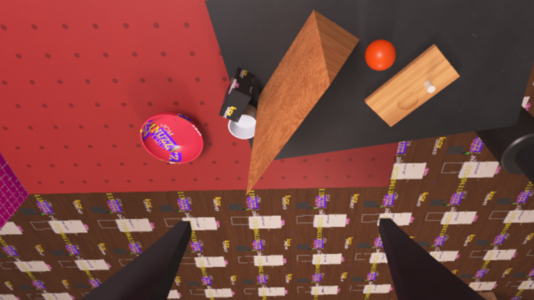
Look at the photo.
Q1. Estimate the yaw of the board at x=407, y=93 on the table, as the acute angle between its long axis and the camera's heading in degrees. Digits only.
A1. 38

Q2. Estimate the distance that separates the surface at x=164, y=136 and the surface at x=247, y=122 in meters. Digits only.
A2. 0.138

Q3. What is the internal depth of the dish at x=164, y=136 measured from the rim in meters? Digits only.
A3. 0.025

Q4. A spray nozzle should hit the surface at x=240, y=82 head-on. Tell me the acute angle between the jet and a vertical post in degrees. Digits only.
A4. 90

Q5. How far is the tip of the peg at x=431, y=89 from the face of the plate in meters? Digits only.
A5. 0.015

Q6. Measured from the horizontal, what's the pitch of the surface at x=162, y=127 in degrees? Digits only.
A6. 0

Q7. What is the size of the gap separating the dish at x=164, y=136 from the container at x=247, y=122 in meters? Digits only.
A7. 0.047

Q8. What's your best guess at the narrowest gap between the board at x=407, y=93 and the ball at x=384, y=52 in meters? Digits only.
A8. 0.032

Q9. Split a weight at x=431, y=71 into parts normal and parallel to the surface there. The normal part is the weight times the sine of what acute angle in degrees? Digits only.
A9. 90

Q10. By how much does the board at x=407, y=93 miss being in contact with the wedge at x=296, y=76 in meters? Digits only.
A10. 0.064

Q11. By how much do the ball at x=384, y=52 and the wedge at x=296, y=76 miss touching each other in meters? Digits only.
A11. 0.014

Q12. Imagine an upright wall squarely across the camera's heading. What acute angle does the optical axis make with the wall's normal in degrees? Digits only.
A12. 51

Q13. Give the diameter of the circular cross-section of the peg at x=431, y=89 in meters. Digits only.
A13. 0.011

